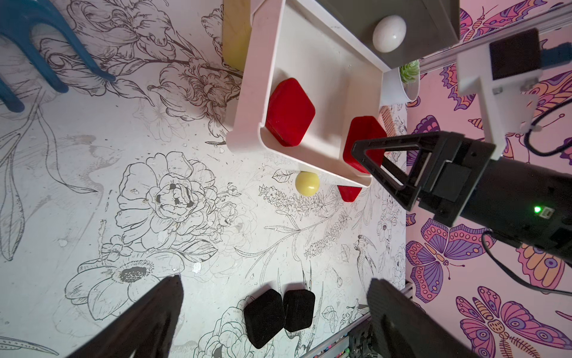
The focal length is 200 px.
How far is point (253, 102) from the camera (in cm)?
17.7
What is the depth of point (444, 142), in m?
0.166
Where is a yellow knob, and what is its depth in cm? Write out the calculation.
Pixel: (307, 179)
Edge pixels: (295, 182), (319, 185)
Span in pixels = √((319 - 295)² + (185 - 182)²) = 24 px
True span ≈ 2.8 cm
Distance = focal length × true span / span in pixels = 200 × 2.8 / 24 = 23.3 cm
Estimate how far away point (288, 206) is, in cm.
35.0
